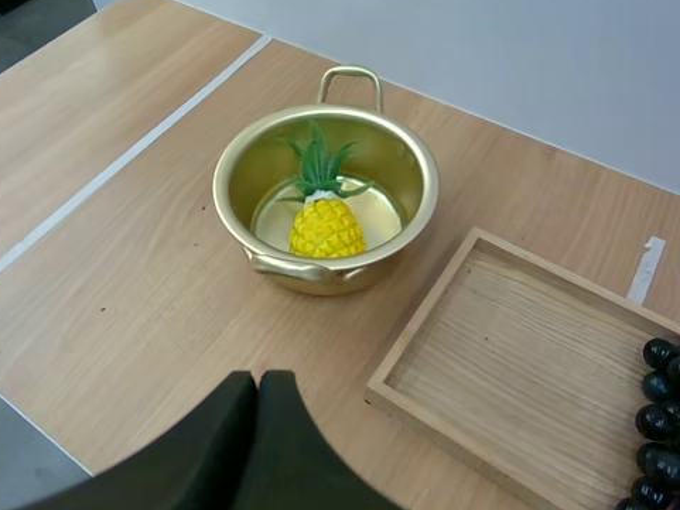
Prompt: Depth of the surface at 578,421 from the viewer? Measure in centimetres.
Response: 36.0 centimetres from the camera.

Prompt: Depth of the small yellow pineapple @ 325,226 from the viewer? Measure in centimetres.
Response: 39.3 centimetres from the camera.

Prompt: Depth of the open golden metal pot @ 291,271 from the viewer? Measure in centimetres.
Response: 33.1 centimetres from the camera.

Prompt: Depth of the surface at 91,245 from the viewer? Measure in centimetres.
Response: 45.7 centimetres from the camera.

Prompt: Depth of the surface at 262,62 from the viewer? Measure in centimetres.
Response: 59.6 centimetres from the camera.

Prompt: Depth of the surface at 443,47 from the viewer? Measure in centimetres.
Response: 50.7 centimetres from the camera.

